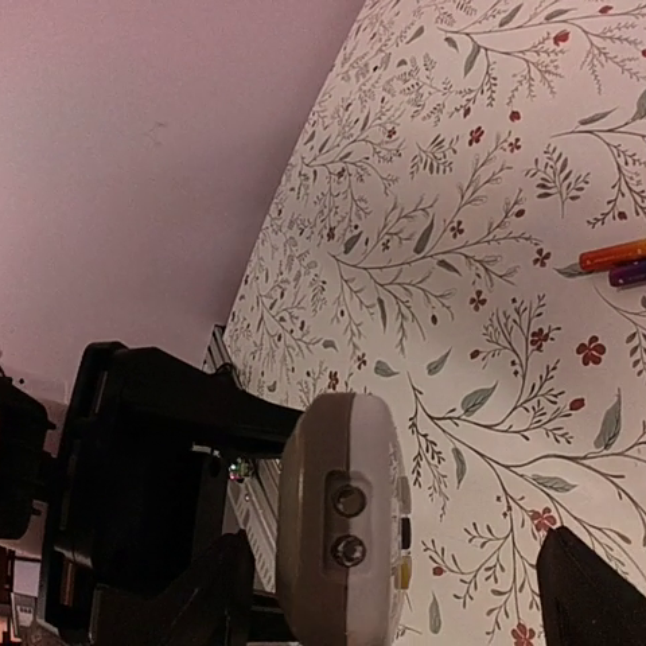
> Is the orange-red battery at 606,259 inside 80 millimetres of the manipulator's finger tips? Answer yes or no.
no
> How far laterally do the gripper fingers have to travel to be aligned with the floral cloth at 489,140?
right by 76 millimetres
> Tell me the along-axis distance from the gripper's tips to the floral cloth at 489,140.
about 288 millimetres
